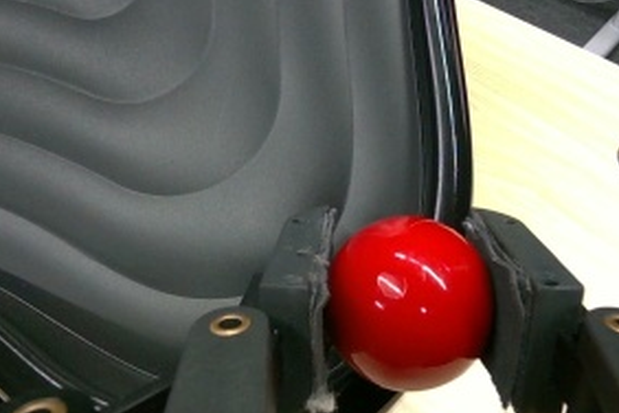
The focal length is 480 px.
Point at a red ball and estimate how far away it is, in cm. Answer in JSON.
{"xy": [411, 299], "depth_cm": 8.2}
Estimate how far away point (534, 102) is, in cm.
33.2
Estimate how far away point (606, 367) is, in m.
0.062
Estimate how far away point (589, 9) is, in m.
1.540
